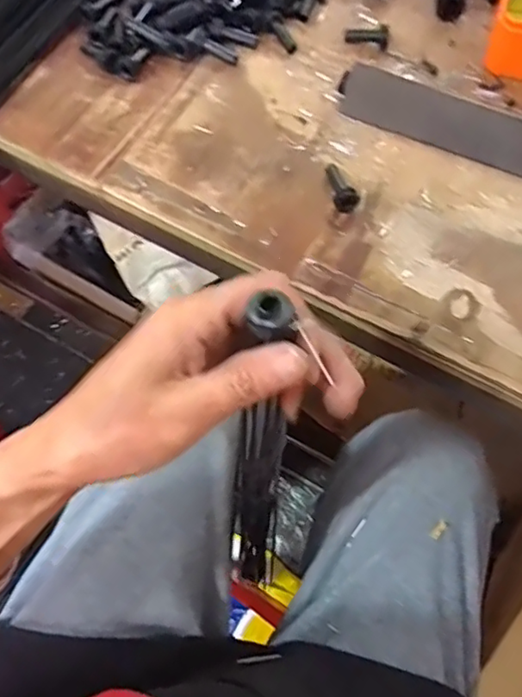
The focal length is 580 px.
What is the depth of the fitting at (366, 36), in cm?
48.7
